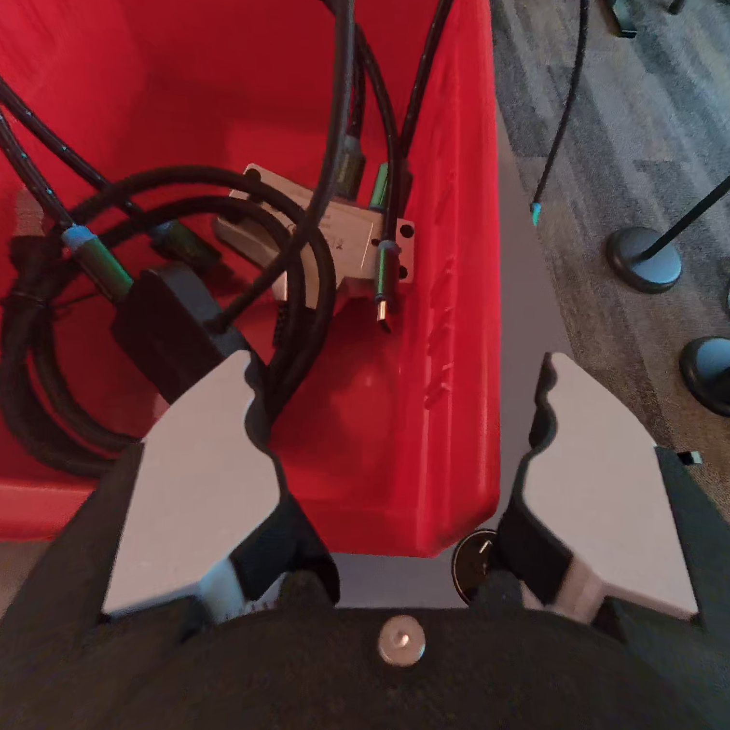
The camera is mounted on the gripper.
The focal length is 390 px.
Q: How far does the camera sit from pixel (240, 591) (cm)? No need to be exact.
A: I'd say 7 centimetres.
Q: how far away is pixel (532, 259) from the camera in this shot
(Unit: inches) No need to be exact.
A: Pixel (532, 259) sits about 10 inches away.
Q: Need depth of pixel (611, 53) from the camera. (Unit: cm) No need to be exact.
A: Somewhere near 159 centimetres.
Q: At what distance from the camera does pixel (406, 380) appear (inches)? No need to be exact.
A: About 7 inches from the camera.
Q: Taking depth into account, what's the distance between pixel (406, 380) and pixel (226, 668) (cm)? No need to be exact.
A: ~15 centimetres
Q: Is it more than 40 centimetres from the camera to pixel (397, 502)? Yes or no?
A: No.
